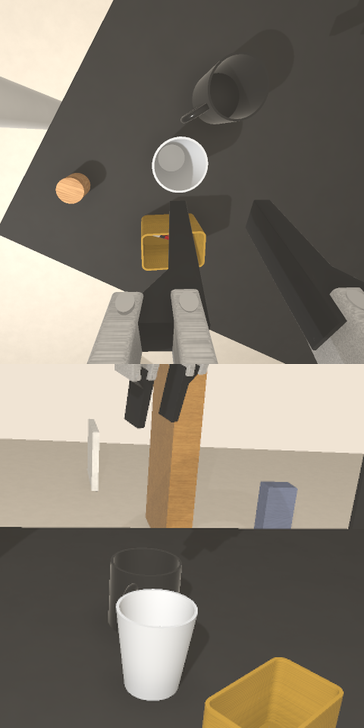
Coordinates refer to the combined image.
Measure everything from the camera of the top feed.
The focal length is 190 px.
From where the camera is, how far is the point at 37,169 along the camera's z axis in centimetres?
29.6

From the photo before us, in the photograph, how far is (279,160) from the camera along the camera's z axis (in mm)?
385

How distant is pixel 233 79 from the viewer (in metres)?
0.32

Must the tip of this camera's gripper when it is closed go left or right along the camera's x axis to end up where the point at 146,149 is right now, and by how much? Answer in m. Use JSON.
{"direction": "left", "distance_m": 0.080}

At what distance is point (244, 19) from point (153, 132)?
223mm

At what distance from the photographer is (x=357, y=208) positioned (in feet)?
1.48

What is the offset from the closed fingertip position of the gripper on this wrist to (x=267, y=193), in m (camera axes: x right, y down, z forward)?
(0.149, 0.006, 0.308)

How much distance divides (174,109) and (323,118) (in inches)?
10.79

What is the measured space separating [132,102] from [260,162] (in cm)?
25.6

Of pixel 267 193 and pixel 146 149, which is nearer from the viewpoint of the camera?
pixel 146 149

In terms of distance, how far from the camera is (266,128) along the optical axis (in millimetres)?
364

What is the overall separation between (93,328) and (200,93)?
58.65 inches

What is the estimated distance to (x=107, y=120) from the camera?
11.90 inches

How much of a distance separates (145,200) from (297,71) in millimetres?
344

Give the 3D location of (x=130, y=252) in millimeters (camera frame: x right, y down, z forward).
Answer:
(-106, 143, 370)

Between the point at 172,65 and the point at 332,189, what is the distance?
39.3cm

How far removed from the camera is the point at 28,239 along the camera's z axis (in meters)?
0.32

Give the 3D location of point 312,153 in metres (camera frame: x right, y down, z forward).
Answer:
(0.241, -0.054, 0.395)

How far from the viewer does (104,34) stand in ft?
0.90

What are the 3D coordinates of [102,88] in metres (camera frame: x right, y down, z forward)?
(-0.129, -0.151, 0.289)

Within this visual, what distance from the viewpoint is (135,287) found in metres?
0.39
